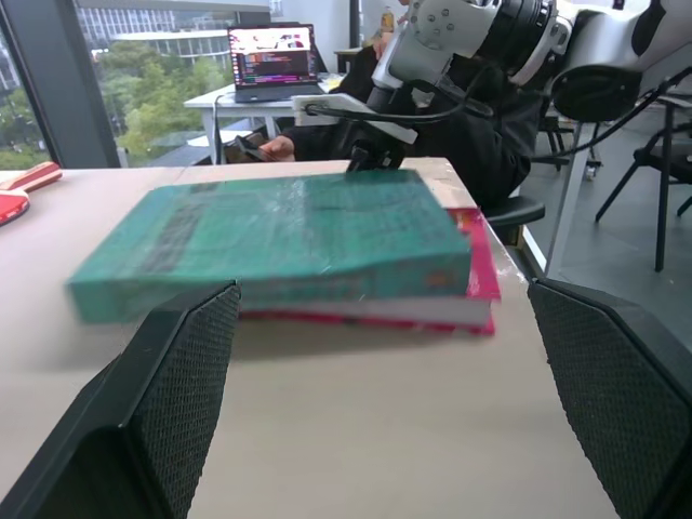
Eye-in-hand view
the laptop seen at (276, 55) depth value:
1254 millimetres
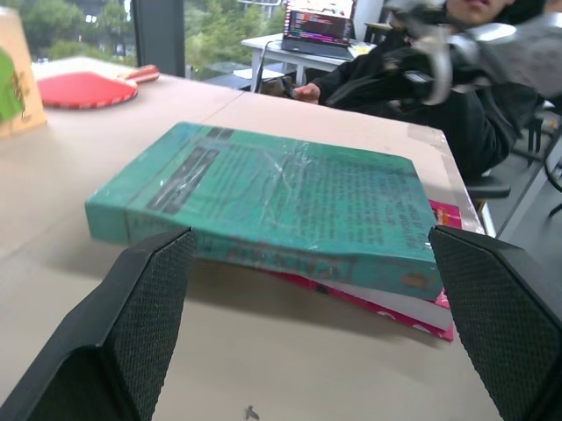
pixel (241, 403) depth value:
174 millimetres
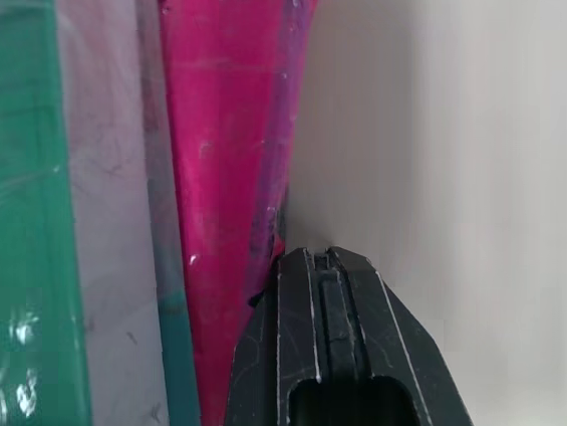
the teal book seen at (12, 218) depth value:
56 millimetres
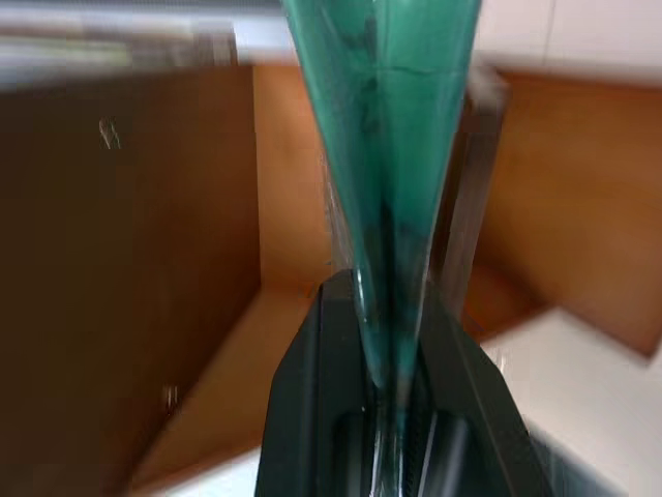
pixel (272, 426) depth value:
59 millimetres
